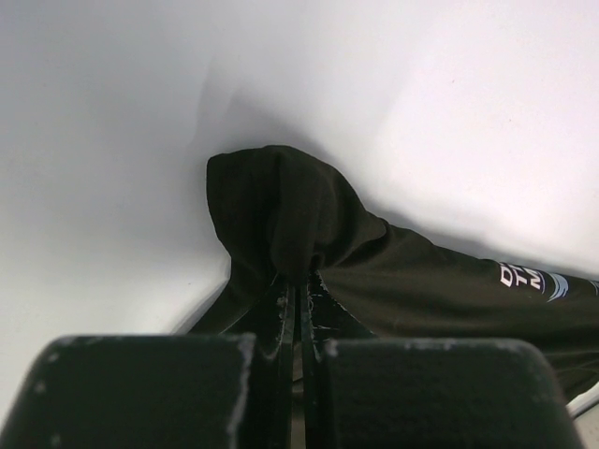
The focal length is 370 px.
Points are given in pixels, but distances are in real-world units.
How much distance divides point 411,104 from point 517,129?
0.186 ft

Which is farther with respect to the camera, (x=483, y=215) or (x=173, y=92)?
(x=483, y=215)

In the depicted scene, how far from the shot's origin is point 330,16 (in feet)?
0.325

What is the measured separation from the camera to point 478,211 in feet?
0.576

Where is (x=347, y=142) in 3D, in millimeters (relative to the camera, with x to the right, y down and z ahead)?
(16, -29, 126)

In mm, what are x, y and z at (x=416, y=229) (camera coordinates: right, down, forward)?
(52, 1, 168)

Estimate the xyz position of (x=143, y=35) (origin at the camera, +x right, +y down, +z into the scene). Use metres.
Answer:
(-0.039, -0.047, 0.088)

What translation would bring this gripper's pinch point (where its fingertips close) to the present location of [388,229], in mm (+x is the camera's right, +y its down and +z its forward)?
(38, -17, 4)

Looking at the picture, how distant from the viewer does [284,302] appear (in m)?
0.101

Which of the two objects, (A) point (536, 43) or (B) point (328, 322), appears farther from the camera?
(A) point (536, 43)

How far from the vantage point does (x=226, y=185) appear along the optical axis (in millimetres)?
118

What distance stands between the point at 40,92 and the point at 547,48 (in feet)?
0.524

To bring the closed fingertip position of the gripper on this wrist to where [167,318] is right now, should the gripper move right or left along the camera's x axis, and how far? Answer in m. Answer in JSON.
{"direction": "left", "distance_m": 0.054}

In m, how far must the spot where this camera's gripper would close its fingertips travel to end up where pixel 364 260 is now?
0.029

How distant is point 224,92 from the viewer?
0.102 m

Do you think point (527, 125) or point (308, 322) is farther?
point (527, 125)

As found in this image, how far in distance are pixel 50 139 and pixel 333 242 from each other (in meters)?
0.096

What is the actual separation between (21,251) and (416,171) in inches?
5.49

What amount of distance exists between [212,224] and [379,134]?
0.219ft

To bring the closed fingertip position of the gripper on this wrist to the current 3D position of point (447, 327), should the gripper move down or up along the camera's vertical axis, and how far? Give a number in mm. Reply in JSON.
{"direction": "down", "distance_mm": 43}

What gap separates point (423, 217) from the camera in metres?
0.164

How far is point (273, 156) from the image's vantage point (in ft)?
0.379

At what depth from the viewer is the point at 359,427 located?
30 mm

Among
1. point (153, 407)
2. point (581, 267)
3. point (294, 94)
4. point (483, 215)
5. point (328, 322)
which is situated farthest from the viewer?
point (581, 267)

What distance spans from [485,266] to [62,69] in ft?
0.665

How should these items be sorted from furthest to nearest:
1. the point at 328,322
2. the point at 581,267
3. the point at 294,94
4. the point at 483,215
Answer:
1. the point at 581,267
2. the point at 483,215
3. the point at 294,94
4. the point at 328,322

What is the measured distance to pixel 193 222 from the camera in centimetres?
12.6
